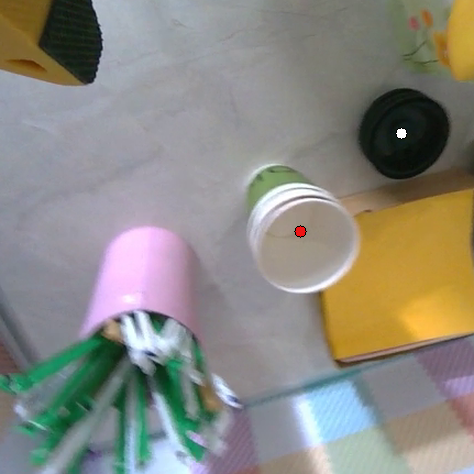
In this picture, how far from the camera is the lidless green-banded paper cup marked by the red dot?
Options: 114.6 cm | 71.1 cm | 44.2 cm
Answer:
44.2 cm
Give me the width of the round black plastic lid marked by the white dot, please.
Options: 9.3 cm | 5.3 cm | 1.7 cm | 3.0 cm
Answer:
9.3 cm
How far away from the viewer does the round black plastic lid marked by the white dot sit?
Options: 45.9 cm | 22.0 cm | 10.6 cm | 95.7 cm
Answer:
45.9 cm
